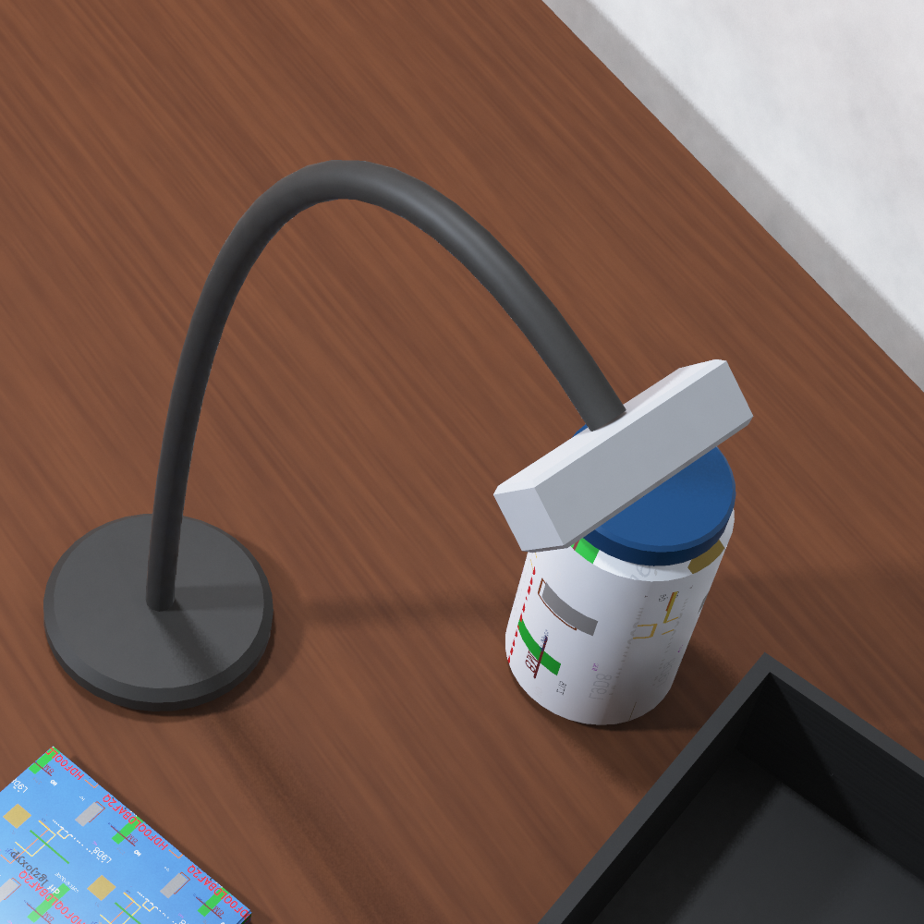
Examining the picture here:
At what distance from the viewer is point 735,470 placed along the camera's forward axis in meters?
1.25

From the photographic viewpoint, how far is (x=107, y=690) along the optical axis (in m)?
1.09

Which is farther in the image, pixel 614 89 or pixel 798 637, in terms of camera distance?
pixel 614 89

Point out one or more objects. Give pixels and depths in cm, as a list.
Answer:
- jar (622,600): 103.9 cm

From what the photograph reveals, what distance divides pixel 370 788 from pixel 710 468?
0.743 ft

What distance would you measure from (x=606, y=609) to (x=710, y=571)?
0.05m

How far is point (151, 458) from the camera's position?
1.19 meters

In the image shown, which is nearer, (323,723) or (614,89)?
(323,723)

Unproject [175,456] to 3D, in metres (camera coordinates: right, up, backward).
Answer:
(-0.128, 0.002, -1.010)

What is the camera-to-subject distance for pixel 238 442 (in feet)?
3.97

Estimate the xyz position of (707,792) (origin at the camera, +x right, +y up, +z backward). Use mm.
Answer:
(121, -163, -1112)

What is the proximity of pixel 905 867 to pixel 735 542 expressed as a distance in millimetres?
204

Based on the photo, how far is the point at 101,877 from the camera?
3.387ft

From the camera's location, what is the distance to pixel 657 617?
105.2 cm

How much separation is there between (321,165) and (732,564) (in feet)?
1.56

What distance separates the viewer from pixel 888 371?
1306mm

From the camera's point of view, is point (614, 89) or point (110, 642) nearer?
point (110, 642)

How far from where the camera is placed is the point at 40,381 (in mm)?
1216
